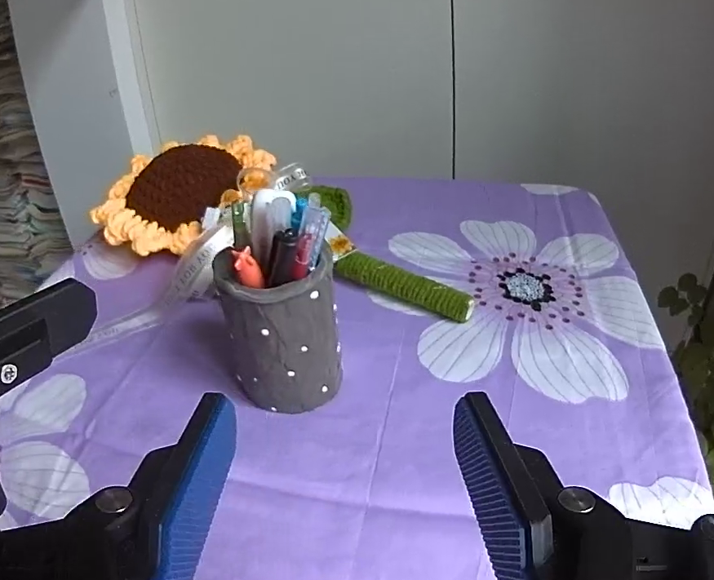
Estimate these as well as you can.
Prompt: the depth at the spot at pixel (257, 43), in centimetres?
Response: 72.2 centimetres

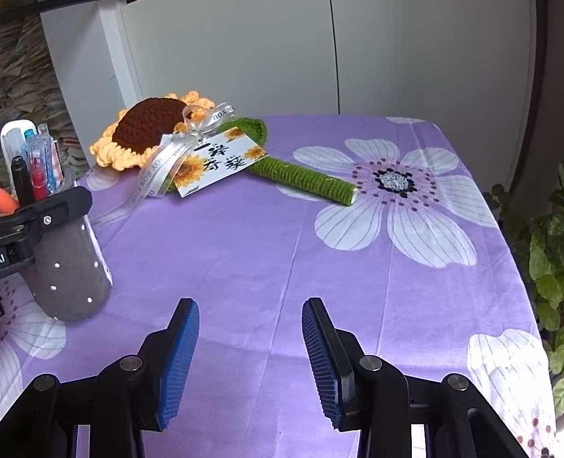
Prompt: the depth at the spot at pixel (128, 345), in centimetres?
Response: 19.3 centimetres

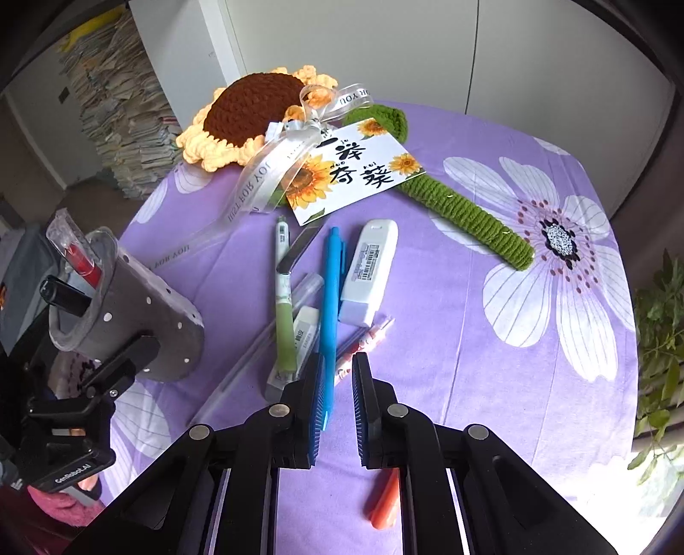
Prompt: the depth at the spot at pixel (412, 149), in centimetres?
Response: 24.7 centimetres

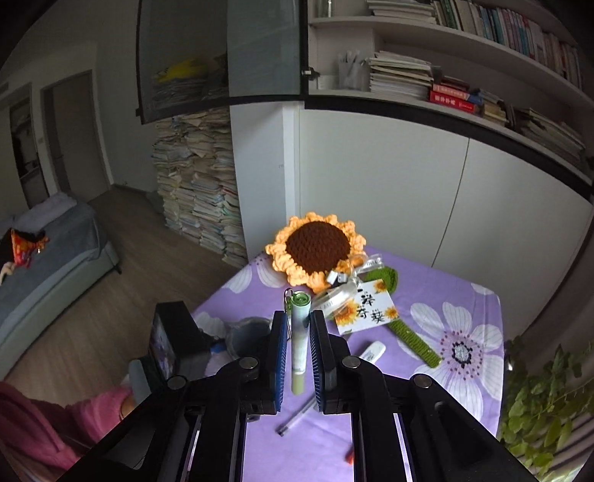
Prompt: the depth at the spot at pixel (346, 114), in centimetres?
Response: 61.8 centimetres

